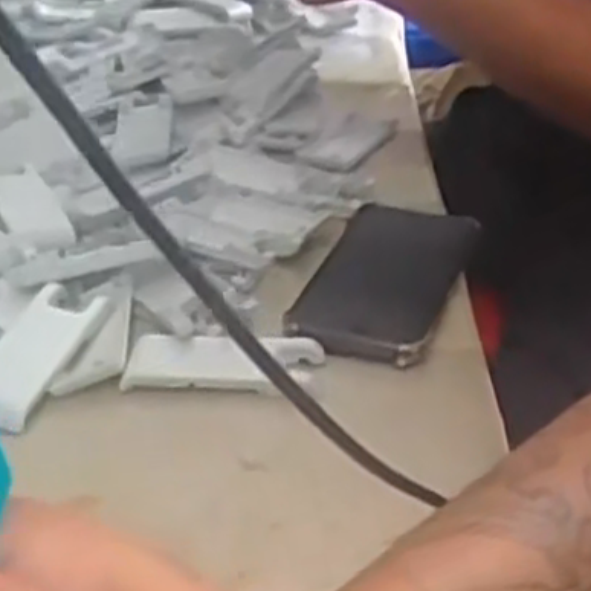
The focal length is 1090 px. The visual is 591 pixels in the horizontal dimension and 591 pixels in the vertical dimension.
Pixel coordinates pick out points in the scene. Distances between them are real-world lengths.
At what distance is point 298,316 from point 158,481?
133 millimetres

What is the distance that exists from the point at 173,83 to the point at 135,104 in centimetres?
4.2

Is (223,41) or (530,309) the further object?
(223,41)

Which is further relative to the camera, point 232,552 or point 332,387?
point 332,387

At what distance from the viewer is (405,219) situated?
72.6 centimetres

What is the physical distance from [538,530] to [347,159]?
1.662 feet

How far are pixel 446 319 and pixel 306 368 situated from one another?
3.39 inches

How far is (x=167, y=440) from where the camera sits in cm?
55.0

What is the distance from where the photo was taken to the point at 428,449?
0.554 metres

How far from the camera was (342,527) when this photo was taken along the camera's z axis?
488 mm

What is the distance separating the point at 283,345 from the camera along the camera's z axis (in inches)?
23.63

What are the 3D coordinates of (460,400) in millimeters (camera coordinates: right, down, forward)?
(87, 56, 571)

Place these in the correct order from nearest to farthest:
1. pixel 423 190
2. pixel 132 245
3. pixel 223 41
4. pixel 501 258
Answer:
1. pixel 132 245
2. pixel 423 190
3. pixel 501 258
4. pixel 223 41

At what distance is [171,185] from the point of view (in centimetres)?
75.4

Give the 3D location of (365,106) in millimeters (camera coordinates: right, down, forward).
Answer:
(57, -155, 888)

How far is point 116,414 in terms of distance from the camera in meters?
0.571

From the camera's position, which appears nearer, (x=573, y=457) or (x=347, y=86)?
(x=573, y=457)

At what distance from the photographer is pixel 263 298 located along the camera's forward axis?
65.6 cm

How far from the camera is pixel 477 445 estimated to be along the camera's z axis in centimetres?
55.4

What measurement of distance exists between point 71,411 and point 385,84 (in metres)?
0.479

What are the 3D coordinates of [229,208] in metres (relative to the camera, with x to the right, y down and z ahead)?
(-0.043, -0.058, 0.732)

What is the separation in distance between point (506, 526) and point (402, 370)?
0.876 ft

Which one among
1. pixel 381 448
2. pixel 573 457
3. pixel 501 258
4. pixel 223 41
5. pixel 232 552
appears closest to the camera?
pixel 573 457
